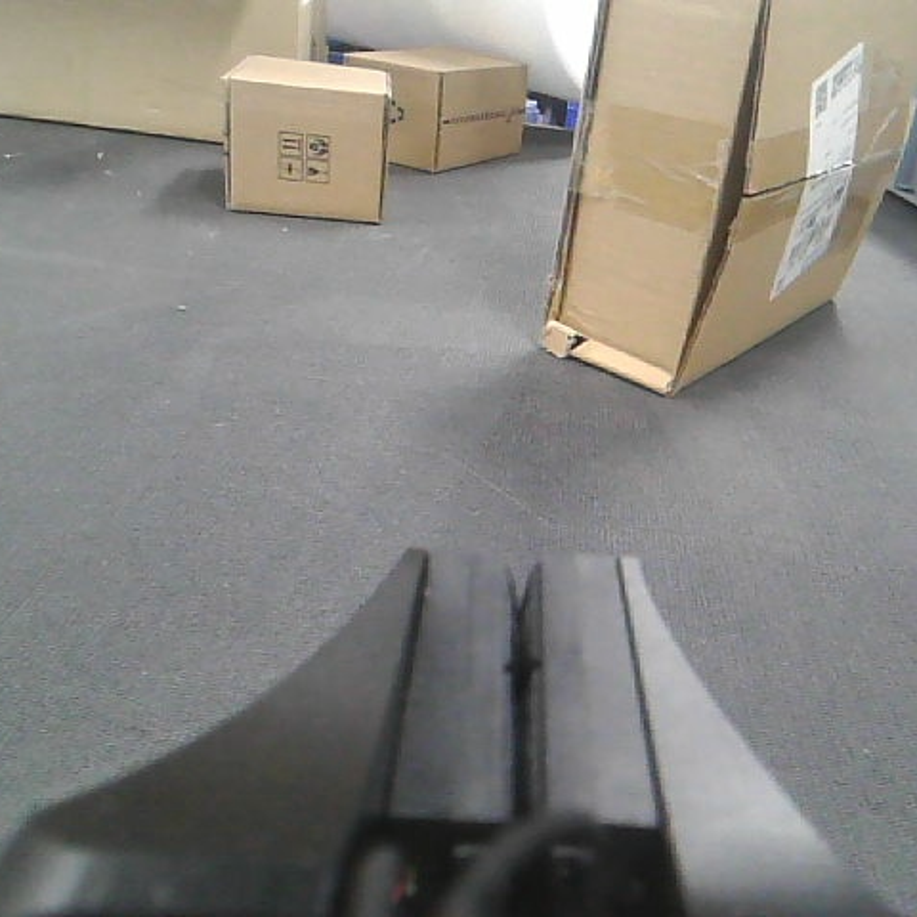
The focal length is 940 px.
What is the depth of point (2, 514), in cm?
36.2
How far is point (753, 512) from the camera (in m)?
0.433
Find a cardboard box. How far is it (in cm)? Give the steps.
Pixel: (306, 123)
Edges: (228, 131), (384, 145)
Span in the image = √((384 − 228)² + (145 − 131)²) = 157 px
True span ≈ 11.8 cm
Distance from the camera = focal length × true span ÷ span in the image = 940 × 11.8 ÷ 157 = 70.6 cm
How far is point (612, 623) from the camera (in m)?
0.106
